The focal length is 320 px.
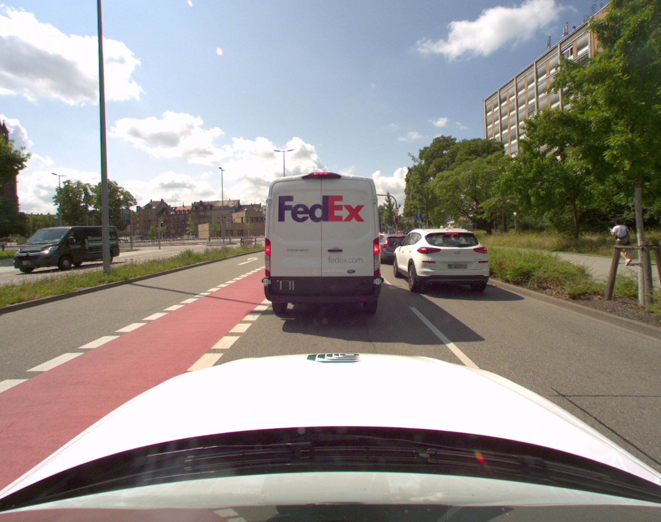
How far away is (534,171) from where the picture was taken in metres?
16.1

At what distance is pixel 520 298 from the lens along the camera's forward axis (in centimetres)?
749

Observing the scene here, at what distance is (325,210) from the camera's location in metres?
5.27

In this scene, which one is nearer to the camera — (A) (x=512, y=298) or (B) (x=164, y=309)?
(B) (x=164, y=309)

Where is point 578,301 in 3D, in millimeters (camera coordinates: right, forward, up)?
(4985, 6561, -783)

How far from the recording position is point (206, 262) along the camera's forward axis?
52.8ft

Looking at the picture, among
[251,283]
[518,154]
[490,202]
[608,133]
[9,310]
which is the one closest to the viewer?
[608,133]

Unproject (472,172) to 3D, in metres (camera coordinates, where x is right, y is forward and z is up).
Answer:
(13.23, 29.27, 8.17)

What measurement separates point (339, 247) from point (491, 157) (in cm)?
2977

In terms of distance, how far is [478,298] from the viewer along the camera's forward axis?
7.53 m

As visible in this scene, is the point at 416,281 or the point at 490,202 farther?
the point at 490,202

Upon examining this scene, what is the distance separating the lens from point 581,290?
6.86 m

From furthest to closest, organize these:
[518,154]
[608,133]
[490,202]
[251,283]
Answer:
[490,202]
[518,154]
[251,283]
[608,133]

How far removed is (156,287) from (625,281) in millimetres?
11508

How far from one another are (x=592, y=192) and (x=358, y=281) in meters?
16.6

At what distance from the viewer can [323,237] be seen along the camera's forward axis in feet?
17.4

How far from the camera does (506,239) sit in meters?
23.1

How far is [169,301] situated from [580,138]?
9.12m

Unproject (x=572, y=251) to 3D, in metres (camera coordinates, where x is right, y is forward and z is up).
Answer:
(11.65, 15.48, 0.48)

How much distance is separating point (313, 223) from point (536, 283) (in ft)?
20.3

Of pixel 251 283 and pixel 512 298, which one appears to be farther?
pixel 251 283

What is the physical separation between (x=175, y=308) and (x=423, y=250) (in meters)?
5.80

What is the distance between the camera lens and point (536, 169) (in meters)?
16.1
